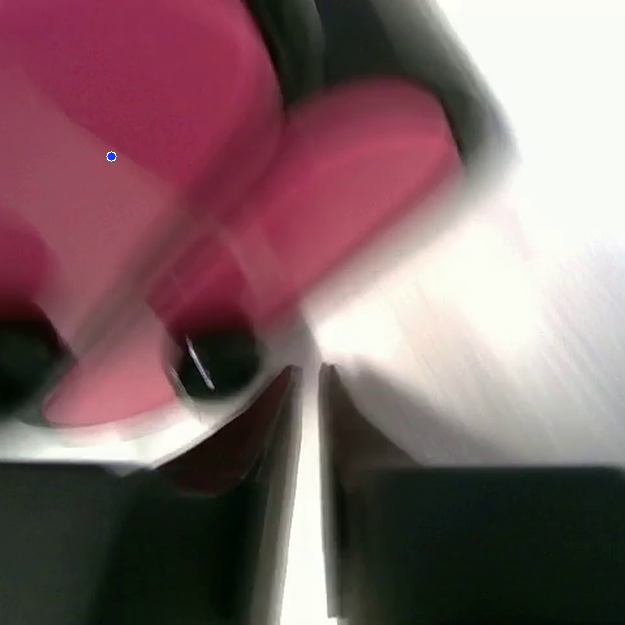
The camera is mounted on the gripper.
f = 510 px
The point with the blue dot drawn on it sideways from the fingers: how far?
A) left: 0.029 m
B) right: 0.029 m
A)
